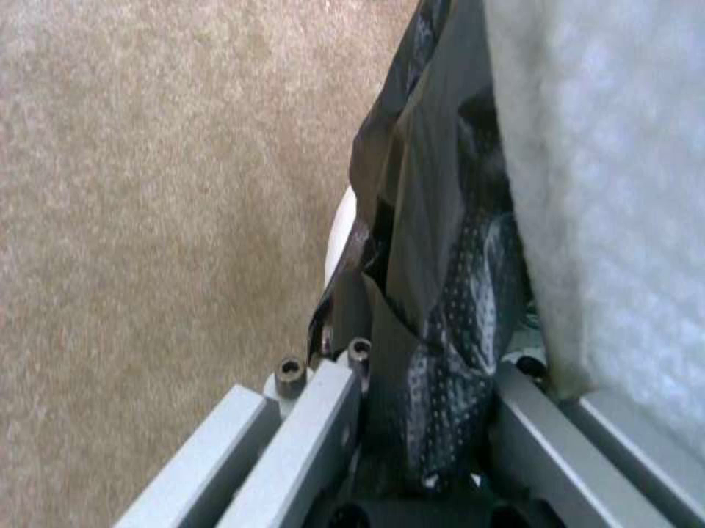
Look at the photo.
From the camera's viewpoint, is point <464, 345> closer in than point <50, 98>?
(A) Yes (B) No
(A) Yes
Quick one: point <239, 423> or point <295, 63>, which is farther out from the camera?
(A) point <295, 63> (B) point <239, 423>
(A) point <295, 63>
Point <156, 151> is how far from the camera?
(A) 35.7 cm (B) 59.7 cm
(A) 35.7 cm
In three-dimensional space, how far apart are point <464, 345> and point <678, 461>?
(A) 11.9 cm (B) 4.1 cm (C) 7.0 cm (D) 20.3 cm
(B) 4.1 cm
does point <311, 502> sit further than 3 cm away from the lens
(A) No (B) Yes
(B) Yes
